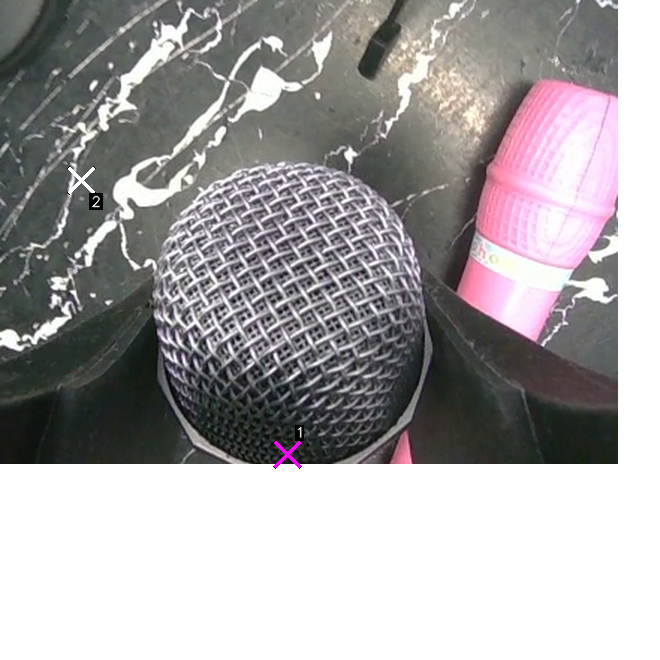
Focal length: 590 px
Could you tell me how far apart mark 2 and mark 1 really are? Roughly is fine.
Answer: 0.21 meters
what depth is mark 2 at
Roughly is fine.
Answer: 0.27 meters
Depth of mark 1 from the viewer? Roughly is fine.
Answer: 0.10 meters
